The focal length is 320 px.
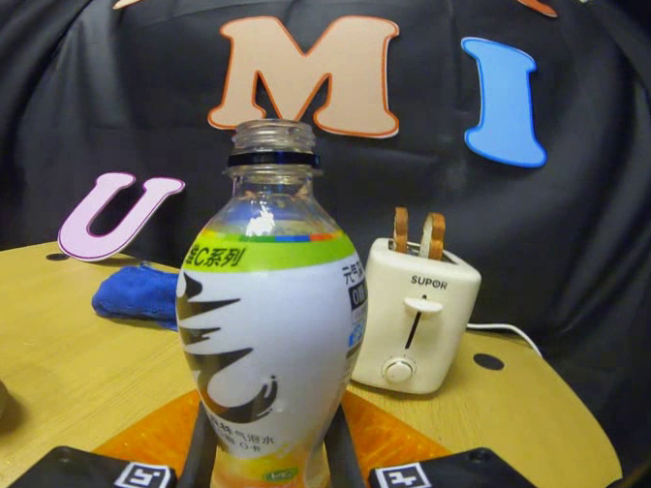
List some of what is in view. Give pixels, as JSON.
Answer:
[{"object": "water bottle", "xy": [268, 327]}]

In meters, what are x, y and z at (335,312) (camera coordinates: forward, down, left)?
(0.080, 0.020, -0.003)

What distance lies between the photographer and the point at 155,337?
334mm

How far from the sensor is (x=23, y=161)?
26.33 inches

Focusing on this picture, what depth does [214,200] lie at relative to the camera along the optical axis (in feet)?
2.082

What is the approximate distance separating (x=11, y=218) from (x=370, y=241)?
1237 millimetres

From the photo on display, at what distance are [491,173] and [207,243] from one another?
561 mm

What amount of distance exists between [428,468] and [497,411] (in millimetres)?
328

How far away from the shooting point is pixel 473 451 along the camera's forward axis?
0.231 ft

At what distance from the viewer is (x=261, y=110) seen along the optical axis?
0.579 m

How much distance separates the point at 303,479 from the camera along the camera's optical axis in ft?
0.315

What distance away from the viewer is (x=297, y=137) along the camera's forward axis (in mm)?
94

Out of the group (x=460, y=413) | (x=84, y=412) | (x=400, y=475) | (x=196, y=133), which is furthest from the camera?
(x=196, y=133)

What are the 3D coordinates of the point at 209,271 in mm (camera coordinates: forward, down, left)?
(76, 8, 30)

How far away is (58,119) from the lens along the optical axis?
2.226 feet

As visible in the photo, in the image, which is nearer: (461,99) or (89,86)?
(461,99)

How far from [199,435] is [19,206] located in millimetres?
1229

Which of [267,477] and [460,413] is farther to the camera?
[460,413]
